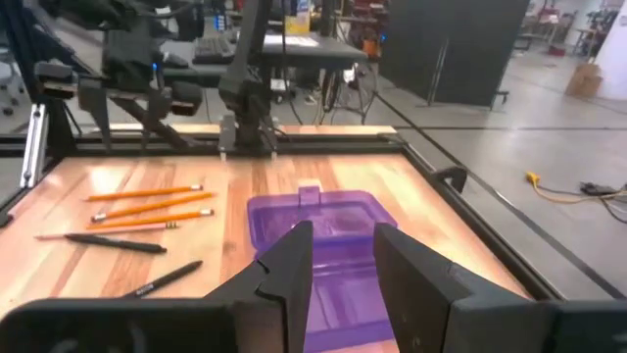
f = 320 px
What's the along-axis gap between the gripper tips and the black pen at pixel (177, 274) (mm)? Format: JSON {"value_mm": 231}
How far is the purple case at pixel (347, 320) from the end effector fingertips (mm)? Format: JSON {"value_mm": 293}
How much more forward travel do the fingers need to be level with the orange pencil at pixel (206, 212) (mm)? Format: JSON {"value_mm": 361}
